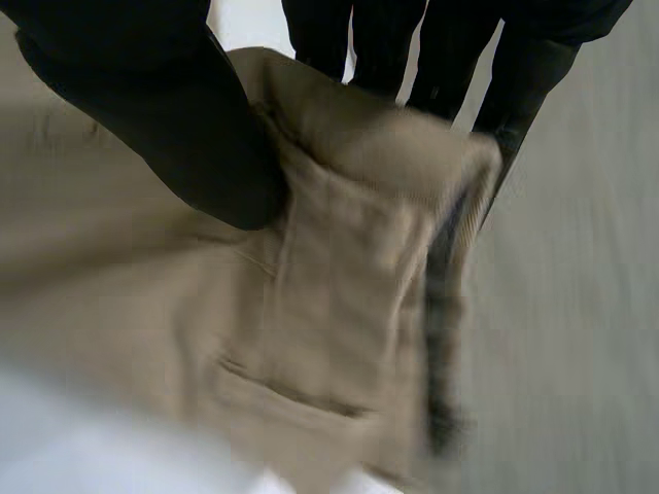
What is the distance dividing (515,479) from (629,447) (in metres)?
0.161

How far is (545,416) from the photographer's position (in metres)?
0.584

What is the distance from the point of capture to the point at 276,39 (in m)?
0.436

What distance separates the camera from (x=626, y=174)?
0.527 m

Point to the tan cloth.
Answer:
[330,308]

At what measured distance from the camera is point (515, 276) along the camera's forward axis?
1.946 feet

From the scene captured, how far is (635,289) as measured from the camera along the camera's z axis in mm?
529

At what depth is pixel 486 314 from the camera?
61.3 centimetres

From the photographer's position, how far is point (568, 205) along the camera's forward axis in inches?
21.98

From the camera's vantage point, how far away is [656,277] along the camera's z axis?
1.700 ft

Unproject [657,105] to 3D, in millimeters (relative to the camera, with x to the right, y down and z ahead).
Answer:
(421, -175, 510)

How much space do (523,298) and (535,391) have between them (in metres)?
0.137

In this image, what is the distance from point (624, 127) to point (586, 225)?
135 mm

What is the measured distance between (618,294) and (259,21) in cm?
56.0

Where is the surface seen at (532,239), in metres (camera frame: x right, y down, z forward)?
(0.297, -0.006, 0.580)
